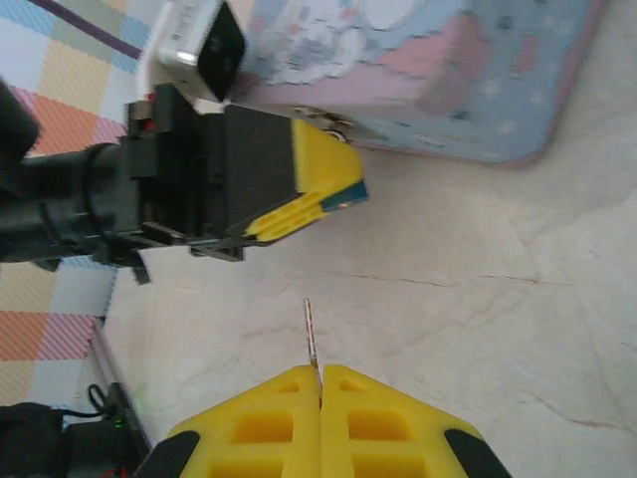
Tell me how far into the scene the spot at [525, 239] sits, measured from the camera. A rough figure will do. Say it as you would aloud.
seventeen centimetres
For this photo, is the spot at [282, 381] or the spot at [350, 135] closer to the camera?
the spot at [282, 381]
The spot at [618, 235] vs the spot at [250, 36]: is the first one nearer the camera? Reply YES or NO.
YES
